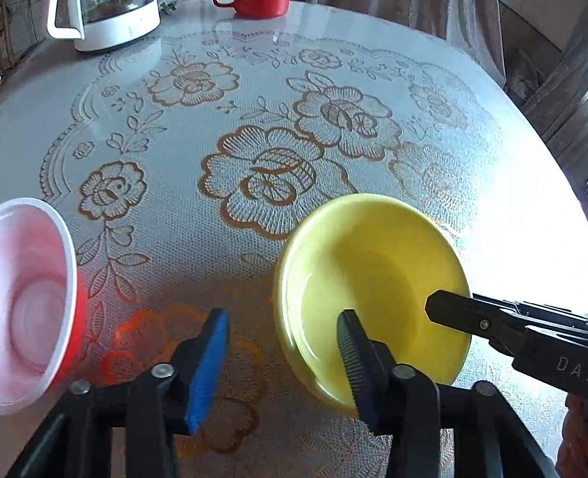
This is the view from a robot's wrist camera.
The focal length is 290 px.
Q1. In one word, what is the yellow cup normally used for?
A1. Drinking

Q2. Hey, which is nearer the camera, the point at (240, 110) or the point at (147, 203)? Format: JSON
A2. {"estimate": "point at (147, 203)"}

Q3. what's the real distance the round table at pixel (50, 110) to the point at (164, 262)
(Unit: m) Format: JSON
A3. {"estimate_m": 0.249}

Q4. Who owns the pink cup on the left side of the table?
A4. I can't tell who owns the pink cup from this photo.

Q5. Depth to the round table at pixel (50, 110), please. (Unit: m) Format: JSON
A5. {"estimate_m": 0.207}

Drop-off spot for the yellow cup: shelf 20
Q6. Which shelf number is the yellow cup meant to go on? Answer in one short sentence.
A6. The yellow cup is meant to go on shelf 20.

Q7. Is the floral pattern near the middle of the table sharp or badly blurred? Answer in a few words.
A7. Fairly sharp and clear.

